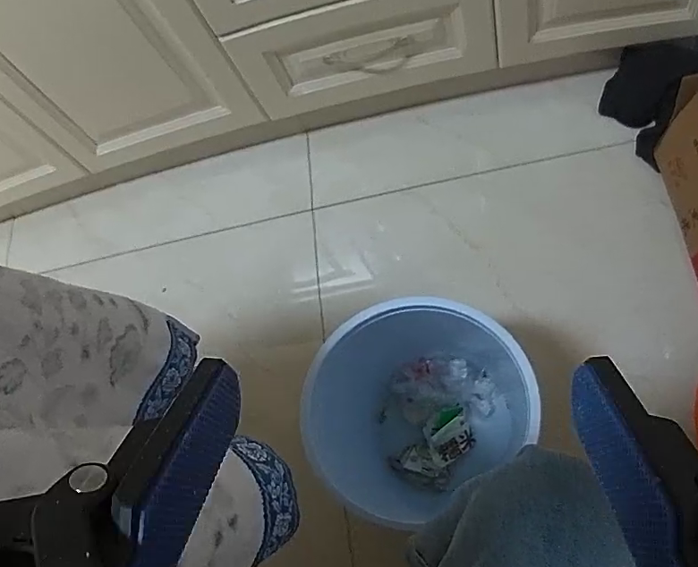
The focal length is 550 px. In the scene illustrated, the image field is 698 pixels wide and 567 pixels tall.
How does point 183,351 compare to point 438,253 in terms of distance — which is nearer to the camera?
point 183,351

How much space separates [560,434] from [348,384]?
0.324 m

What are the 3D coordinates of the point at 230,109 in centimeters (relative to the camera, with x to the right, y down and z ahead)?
(-20.3, -28.6, 87.9)

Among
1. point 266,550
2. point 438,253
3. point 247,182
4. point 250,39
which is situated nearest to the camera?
point 266,550

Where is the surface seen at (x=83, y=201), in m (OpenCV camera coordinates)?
(-0.579, -0.162, 1.094)

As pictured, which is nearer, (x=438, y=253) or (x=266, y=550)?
(x=266, y=550)

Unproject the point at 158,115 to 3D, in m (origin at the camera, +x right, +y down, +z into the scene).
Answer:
(-0.329, -0.277, 0.873)

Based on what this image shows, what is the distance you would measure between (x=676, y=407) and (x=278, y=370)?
1.989ft

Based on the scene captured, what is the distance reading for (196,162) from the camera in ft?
3.401

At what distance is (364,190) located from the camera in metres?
0.922

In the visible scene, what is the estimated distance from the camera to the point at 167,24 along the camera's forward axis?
2.229 ft

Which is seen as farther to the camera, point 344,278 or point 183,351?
point 344,278

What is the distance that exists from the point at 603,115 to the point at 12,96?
101.0 centimetres

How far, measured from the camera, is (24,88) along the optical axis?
748mm

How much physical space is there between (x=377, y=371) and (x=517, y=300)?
0.257 m

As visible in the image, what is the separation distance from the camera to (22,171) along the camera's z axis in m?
0.966

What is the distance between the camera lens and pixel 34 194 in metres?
1.039

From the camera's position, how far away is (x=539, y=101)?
0.888m

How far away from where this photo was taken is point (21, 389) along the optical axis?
0.275m

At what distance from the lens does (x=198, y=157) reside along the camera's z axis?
3.344 feet

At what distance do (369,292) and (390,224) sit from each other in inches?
4.64

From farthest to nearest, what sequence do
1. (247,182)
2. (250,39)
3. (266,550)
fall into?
1. (247,182)
2. (250,39)
3. (266,550)

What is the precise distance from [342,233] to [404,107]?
25.7 centimetres
